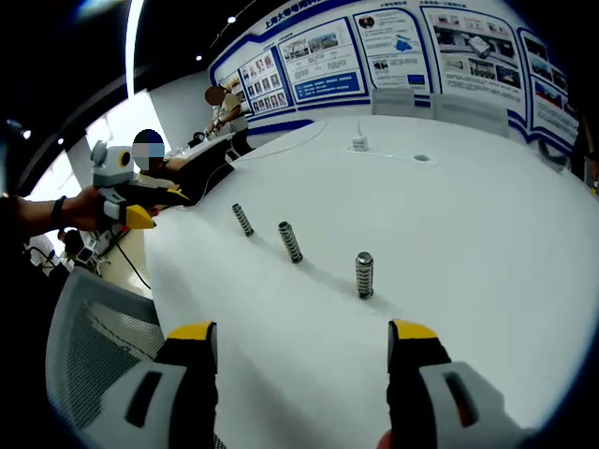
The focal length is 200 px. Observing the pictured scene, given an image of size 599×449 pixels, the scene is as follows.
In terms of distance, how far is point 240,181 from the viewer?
53.8 centimetres

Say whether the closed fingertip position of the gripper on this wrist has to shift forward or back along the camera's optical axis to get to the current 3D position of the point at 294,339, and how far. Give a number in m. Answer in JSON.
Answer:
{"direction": "forward", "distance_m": 0.046}

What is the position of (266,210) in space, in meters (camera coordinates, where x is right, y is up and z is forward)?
(-0.071, 0.040, 0.370)

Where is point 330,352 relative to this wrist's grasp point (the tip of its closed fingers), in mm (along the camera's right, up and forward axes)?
(21, -47, 28)

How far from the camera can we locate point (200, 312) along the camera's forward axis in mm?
219

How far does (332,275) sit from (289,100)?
3.084m

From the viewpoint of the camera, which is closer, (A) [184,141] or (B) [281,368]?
(B) [281,368]

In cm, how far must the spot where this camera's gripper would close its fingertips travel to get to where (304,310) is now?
7.2

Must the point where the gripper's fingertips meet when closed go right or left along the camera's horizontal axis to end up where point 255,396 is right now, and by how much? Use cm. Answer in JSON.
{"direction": "left", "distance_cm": 4.9}

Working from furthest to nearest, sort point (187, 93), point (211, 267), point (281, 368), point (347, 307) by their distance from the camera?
1. point (187, 93)
2. point (211, 267)
3. point (347, 307)
4. point (281, 368)

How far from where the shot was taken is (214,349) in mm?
94

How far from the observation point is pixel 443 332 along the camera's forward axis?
13.1 centimetres

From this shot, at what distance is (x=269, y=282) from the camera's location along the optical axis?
0.236m

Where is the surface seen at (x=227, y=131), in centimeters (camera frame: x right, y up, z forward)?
(-96.2, 127.8, 214.6)

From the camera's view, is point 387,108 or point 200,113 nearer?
point 387,108

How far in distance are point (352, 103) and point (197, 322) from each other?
8.292 ft

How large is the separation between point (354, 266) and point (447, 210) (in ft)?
0.599

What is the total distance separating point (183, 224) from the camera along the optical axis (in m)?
0.441

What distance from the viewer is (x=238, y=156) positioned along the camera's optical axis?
7.417 feet

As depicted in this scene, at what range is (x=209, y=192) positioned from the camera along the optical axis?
559mm

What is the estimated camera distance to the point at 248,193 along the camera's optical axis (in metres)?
0.457

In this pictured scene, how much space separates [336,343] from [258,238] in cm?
20.3

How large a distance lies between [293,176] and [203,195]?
29.1 centimetres

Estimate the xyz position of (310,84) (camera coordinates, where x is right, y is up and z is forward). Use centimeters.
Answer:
(9.1, 197.2, 210.4)

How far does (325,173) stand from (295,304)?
315 mm

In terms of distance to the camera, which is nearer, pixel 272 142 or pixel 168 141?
pixel 272 142

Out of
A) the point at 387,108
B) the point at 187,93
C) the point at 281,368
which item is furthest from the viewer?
the point at 187,93
